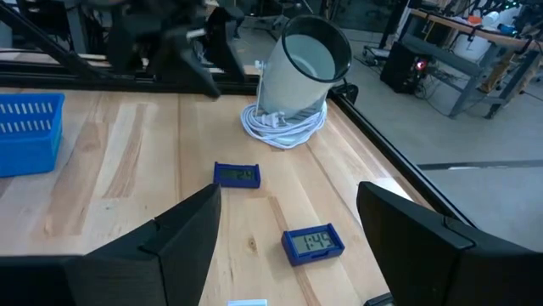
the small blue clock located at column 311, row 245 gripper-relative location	Right: 3.5 cm, down: 14.7 cm, forward: 15.1 cm
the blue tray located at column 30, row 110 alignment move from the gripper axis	Left: 33.4 cm, down: 2.4 cm
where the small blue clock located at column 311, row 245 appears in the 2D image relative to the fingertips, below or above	Below
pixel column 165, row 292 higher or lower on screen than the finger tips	Lower
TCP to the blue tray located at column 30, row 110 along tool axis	26.9 cm
